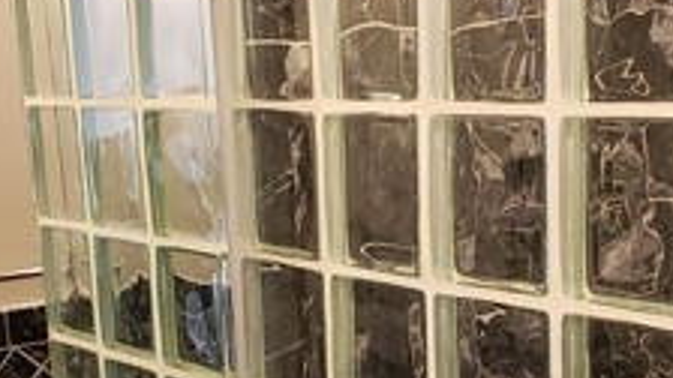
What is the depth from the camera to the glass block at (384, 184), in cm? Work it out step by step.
Edge pixels: (380, 117), (380, 268)
Physical size parallel to the image plane ≈ 18.4 cm
Size in pixels = 268 - 117 = 151 px
Focal length ≈ 1440 px
Distance = focal length · physical size / size in pixels = 1440 · 18.4 / 151 = 175.5 cm
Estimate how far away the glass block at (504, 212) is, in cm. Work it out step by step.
Edge pixels: (499, 120), (499, 283)
Physical size parallel to the image plane ≈ 17.8 cm
Size in pixels = 283 - 120 = 163 px
Distance = focal length · physical size / size in pixels = 1440 · 17.8 / 163 = 157.3 cm
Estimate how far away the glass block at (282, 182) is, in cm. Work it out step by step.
Edge pixels: (281, 112), (286, 249)
Physical size parallel to the image plane ≈ 18.0 cm
Size in pixels = √((286 - 281)² + (249 - 112)²) = 137 px
Distance = focal length · physical size / size in pixels = 1440 · 18.0 / 137 = 189.2 cm
